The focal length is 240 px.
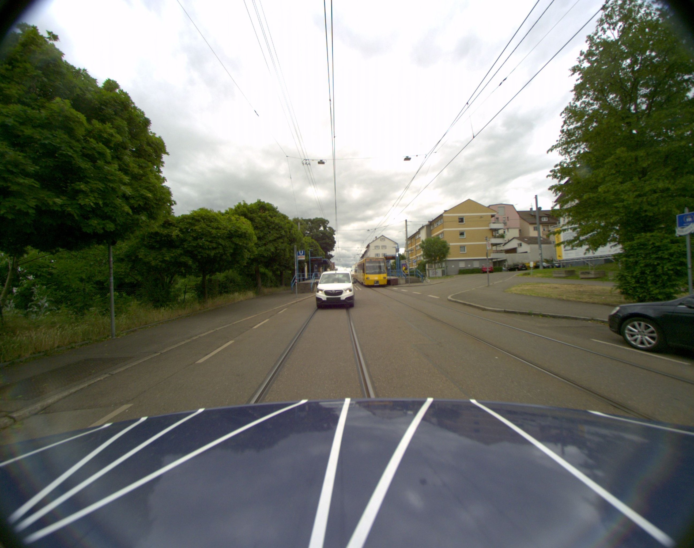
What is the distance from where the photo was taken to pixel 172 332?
311 inches

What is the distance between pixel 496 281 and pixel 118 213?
28181mm

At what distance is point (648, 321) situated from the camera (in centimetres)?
443

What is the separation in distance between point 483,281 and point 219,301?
2537 centimetres

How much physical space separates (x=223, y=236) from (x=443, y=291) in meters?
15.8

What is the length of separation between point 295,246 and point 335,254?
152ft

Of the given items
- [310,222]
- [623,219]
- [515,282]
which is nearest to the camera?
[623,219]

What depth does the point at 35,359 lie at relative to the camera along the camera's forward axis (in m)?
5.20

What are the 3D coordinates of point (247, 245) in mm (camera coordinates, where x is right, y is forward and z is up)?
(-4574, 11038, 1425)

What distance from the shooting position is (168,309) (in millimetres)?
9864

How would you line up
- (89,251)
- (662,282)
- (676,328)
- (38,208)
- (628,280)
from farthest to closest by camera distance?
(628,280), (662,282), (89,251), (676,328), (38,208)

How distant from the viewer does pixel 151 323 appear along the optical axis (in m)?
8.63

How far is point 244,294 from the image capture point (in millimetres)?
16533

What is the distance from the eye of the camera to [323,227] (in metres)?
64.0

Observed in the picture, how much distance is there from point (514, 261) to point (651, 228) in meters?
51.0

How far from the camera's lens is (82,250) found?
509cm

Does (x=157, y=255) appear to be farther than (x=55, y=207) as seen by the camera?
Yes

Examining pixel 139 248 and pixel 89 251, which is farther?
pixel 139 248

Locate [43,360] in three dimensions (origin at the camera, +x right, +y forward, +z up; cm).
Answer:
(-652, 521, -180)

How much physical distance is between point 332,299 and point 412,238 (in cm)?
6012

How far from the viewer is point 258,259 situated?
16.9 meters

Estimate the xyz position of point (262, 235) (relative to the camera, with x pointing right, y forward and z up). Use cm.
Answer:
(-597, 1702, 287)

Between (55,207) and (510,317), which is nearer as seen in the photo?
(55,207)
